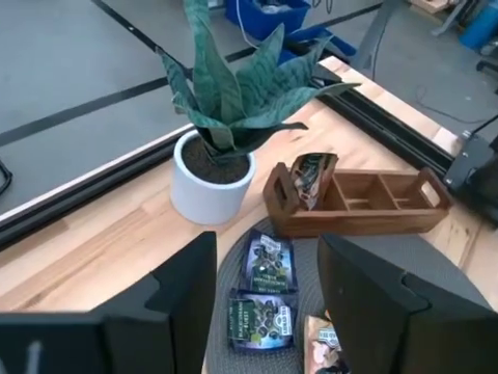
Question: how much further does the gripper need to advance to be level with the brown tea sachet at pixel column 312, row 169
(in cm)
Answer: 29.6 cm in the pointing direction.

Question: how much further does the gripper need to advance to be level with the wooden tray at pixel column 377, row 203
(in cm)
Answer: 34.4 cm in the pointing direction.

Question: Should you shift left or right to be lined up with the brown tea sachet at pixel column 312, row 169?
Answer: I'd say right.

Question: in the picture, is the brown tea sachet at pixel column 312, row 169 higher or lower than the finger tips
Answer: The brown tea sachet at pixel column 312, row 169 is higher in the picture.

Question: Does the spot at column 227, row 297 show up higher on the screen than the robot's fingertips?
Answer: No.

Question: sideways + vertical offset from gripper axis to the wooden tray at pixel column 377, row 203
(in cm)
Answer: The sideways and vertical offset from the gripper's axis to the wooden tray at pixel column 377, row 203 is 18.5 cm to the right and 12.4 cm down.

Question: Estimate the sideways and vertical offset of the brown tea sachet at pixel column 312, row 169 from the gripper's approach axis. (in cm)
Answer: To center the brown tea sachet at pixel column 312, row 169 on the tool axis, the gripper moves 7.9 cm to the right and 6.1 cm down.

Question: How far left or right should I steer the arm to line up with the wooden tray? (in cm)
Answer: 18.5 cm to the right to line up with the wooden tray.

